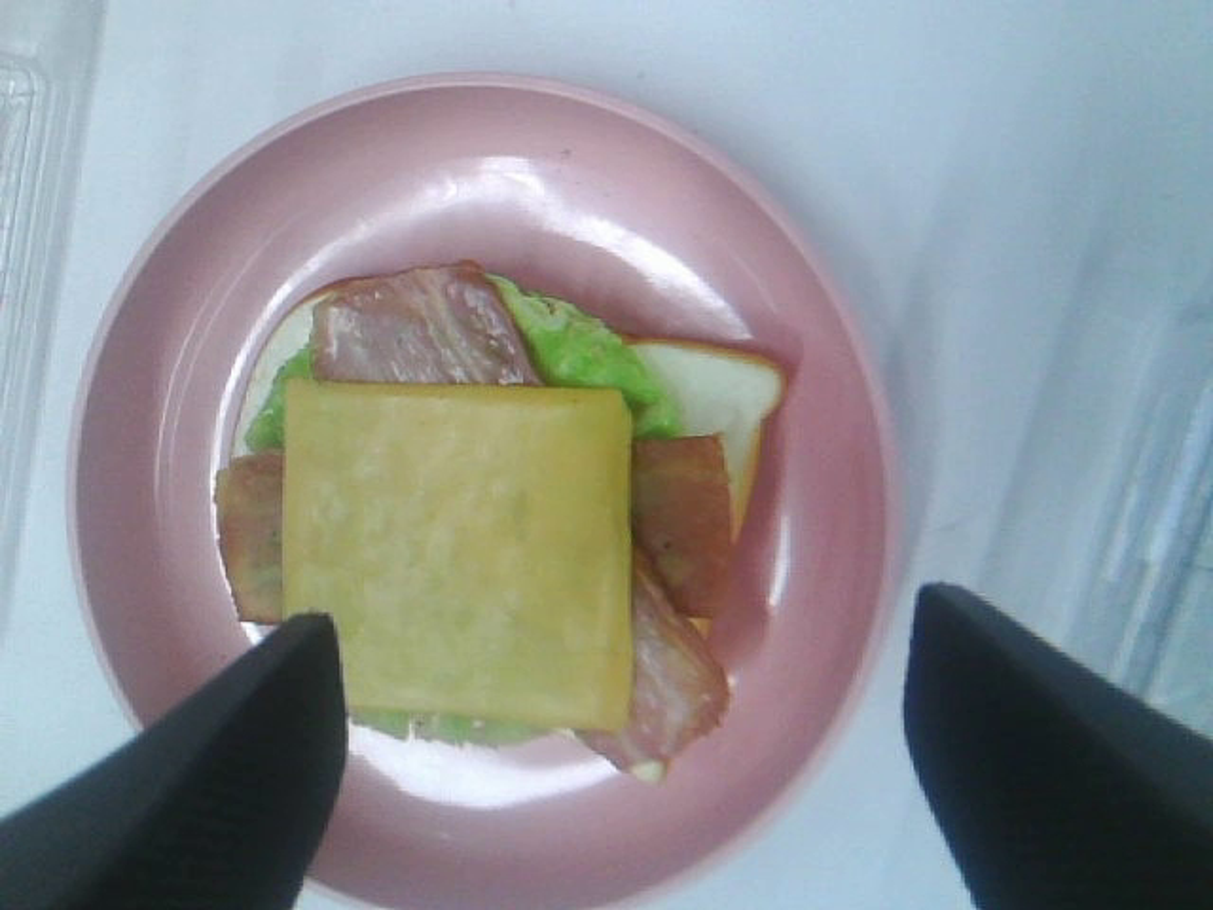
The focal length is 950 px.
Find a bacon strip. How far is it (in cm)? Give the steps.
Location: (419, 323)
Edges: (313, 323), (512, 323)
Size in the image = 512 - 313 = 199 px
Physical size: about 4.9 cm
Distance from the camera = focal length * physical size / size in the image = 950 * 4.9 / 199 = 23.4 cm
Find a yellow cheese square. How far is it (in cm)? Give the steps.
Location: (457, 531)
Edges: (284, 548), (630, 559)
Size in the image = sqrt((630 - 284)^2 + (559 - 548)^2) = 346 px
Physical size: about 8.5 cm
Distance from the camera = focal length * physical size / size in the image = 950 * 8.5 / 346 = 23.3 cm
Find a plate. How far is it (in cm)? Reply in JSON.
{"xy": [571, 190], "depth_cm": 23.9}
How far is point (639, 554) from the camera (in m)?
0.216
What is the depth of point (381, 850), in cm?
25.5
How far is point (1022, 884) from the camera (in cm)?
9.4
